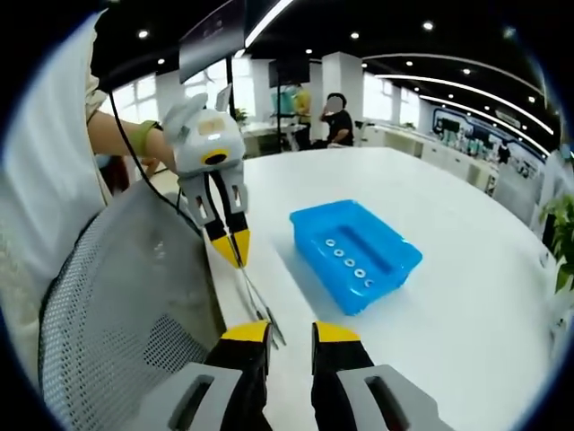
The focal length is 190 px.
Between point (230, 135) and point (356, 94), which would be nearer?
point (230, 135)

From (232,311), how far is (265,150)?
8.891ft

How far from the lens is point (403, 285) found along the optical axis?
227mm

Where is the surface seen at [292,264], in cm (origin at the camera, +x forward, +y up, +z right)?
(27.2, -4.8, 0.5)

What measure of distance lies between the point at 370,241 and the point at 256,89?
14.783 ft

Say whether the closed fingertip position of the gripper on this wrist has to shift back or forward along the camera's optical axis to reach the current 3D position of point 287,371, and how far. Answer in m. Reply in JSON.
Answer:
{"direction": "forward", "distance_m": 0.025}

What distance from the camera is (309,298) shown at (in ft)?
0.734

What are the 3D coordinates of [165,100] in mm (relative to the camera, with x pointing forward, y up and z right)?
(2610, 2755, -2610)

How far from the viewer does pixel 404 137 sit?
8.351ft

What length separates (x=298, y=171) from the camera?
59.2 cm

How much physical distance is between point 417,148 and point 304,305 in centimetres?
403.0

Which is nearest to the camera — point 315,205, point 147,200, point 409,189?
point 147,200

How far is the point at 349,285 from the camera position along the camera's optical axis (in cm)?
17.6

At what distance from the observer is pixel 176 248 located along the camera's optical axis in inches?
9.73

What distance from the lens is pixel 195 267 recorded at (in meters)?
0.266

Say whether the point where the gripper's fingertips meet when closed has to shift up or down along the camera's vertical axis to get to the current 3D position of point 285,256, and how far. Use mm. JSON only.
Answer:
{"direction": "up", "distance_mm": 24}

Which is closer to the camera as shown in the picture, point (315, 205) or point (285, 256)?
point (285, 256)

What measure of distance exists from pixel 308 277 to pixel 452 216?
44.4 cm

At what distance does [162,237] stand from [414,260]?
0.342m

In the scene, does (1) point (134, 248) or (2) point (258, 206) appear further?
(2) point (258, 206)

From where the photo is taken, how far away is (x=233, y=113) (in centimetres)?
82.8

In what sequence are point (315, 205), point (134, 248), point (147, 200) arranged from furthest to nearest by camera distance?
point (315, 205), point (147, 200), point (134, 248)

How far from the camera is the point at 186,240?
28.1 centimetres

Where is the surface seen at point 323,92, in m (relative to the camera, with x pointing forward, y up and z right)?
(3.563, 3.270, 0.795)

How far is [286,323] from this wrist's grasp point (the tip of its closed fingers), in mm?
83

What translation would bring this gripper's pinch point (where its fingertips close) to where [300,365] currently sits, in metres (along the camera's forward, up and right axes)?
(0.030, -0.073, 0.006)

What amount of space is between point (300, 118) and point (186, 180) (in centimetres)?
242.2
